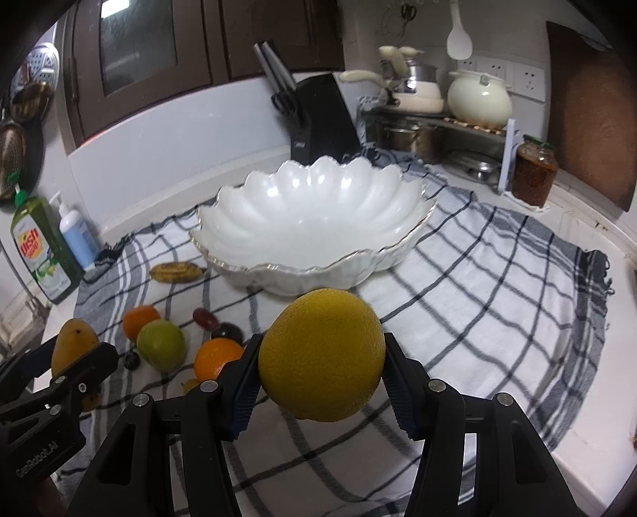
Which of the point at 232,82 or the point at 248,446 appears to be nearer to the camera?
the point at 248,446

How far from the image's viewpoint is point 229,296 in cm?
25.8

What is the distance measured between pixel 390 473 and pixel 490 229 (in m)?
0.340

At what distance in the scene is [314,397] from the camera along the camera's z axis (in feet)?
0.259

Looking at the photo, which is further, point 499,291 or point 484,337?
point 499,291

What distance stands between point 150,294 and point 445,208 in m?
0.457

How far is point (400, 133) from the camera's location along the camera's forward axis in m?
0.492

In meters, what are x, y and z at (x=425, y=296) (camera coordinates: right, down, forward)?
(0.103, 0.023, 0.230)

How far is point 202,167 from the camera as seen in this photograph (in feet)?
1.537

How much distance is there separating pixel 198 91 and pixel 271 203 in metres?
0.332

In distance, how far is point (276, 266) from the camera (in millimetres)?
171

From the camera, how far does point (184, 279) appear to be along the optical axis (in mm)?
269

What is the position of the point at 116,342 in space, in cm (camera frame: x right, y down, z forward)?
(-25.2, 8.4, 21.4)

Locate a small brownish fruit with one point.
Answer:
(190, 385)

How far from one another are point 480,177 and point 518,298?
396 millimetres

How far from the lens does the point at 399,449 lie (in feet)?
0.428

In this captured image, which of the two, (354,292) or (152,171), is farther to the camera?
(152,171)

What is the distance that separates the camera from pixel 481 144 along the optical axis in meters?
0.493
